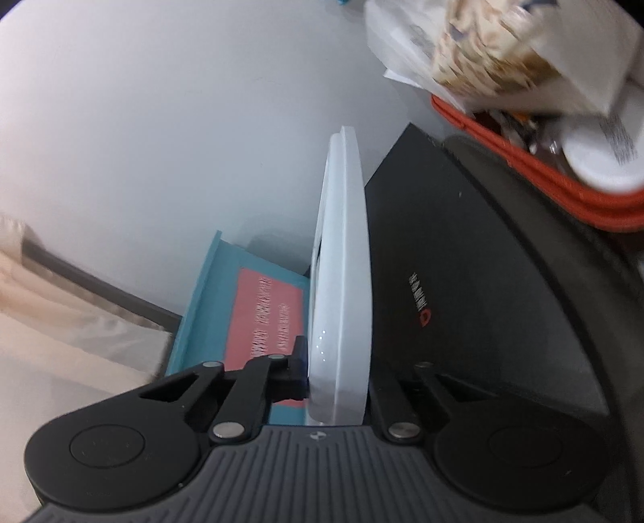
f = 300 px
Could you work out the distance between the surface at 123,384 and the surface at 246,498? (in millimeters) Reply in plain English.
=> roughly 436 mm
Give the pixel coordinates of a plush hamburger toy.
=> I can't tell, because I don't see any plush hamburger toy.
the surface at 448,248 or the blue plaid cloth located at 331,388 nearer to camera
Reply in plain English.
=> I don't see a blue plaid cloth.
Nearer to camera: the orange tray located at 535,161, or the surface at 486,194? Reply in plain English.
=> The orange tray located at 535,161 is the nearer one.
